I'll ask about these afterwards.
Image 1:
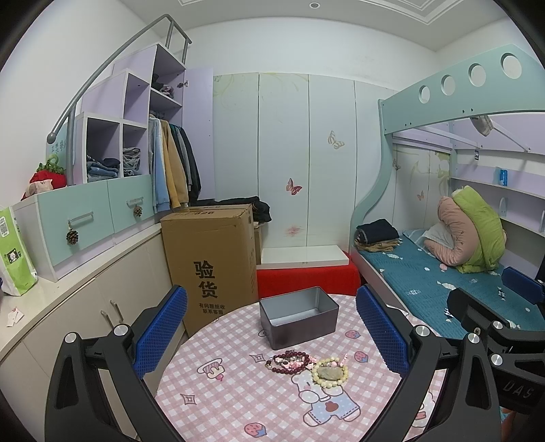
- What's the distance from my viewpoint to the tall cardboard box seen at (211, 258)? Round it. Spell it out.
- One hundred centimetres.
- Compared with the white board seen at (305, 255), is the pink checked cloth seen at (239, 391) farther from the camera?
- Nope.
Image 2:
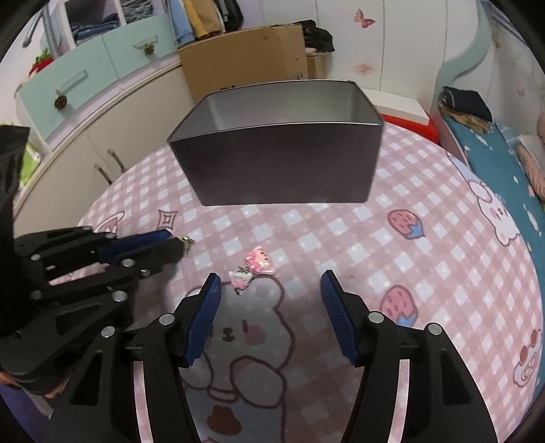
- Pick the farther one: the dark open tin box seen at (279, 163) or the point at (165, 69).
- The point at (165, 69).
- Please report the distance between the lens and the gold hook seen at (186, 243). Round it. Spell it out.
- Fifteen centimetres.
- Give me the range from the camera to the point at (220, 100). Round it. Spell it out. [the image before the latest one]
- One hundred forty-three centimetres.
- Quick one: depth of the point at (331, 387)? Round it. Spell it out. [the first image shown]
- Twenty-six centimetres.
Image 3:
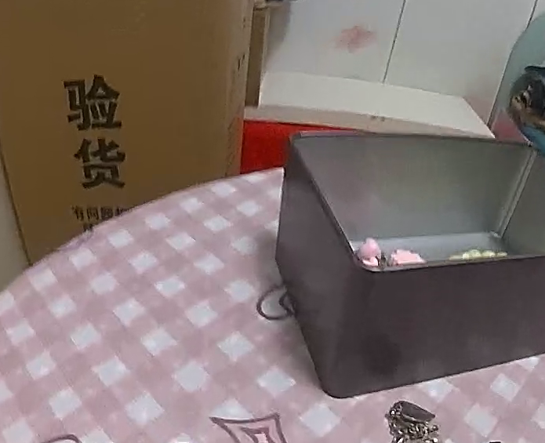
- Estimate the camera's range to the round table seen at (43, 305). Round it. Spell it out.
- Twenty-one centimetres.
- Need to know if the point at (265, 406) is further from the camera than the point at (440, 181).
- Nope.
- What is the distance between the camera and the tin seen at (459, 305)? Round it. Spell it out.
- Sixteen centimetres.
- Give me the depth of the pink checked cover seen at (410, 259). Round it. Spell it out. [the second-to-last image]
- Twelve centimetres.
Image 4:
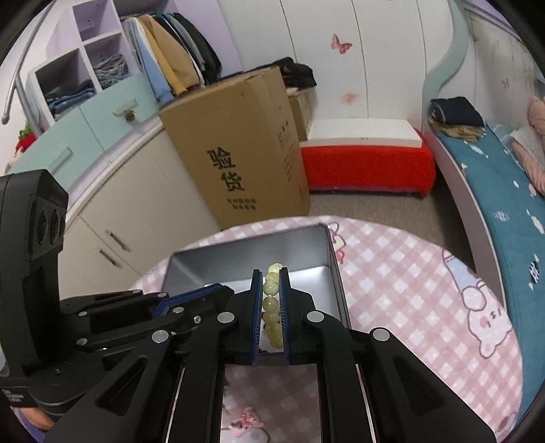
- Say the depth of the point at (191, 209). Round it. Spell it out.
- Ninety-seven centimetres.
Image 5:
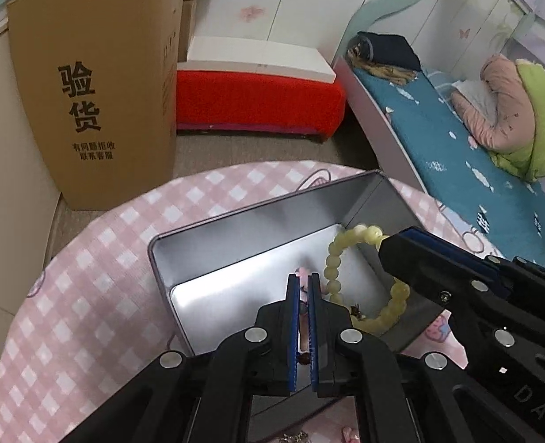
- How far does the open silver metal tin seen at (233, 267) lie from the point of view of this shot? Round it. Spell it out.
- Eighteen centimetres.
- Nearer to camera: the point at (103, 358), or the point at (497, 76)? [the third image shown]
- The point at (103, 358).
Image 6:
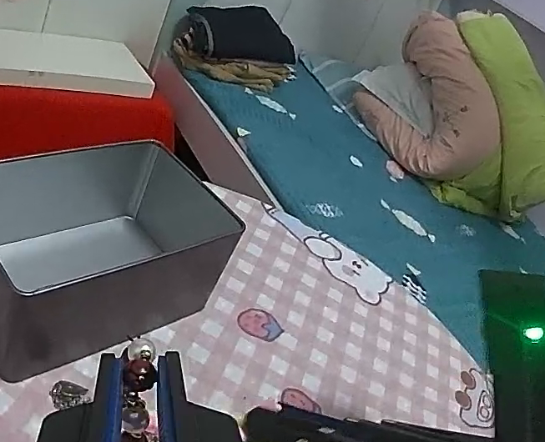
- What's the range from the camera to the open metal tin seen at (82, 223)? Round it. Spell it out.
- Thirty-three centimetres.
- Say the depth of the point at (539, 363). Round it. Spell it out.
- Seventeen centimetres.
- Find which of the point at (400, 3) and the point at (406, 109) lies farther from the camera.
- The point at (400, 3).
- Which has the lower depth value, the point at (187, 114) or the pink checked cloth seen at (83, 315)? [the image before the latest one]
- The pink checked cloth seen at (83, 315).
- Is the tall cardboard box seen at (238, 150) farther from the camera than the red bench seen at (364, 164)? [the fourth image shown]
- Nope.
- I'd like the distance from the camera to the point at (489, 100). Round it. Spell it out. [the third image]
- One hundred forty-seven centimetres.
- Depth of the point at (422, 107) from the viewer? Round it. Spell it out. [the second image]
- Ninety-nine centimetres.
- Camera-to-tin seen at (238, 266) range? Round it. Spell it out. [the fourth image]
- Twenty centimetres.
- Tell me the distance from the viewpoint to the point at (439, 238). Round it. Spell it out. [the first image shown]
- One hundred twenty-five centimetres.
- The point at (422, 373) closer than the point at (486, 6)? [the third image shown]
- Yep.
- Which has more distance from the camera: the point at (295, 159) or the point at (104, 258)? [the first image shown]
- The point at (295, 159).
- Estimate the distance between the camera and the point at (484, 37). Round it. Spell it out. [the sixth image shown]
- One hundred forty-eight centimetres.
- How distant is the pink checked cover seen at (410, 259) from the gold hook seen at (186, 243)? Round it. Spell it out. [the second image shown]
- Sixteen centimetres.
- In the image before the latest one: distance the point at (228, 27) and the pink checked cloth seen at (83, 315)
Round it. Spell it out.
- One hundred thirty-four centimetres.
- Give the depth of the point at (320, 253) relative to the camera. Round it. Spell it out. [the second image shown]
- Fourteen centimetres.
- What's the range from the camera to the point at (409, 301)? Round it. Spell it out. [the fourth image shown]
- Fifteen centimetres.
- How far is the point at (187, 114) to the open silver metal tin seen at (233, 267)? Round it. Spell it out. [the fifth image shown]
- One hundred five centimetres.
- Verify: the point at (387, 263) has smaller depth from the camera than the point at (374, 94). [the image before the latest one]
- Yep.
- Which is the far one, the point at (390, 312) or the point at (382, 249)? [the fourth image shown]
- The point at (382, 249).
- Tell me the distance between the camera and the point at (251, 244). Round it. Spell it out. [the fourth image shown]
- Seventeen centimetres.
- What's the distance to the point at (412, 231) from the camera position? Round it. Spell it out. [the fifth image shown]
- Eleven centimetres.
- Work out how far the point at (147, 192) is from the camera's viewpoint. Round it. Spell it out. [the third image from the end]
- Seventy-two centimetres.
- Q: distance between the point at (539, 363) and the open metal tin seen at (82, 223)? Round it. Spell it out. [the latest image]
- Twenty-eight centimetres.
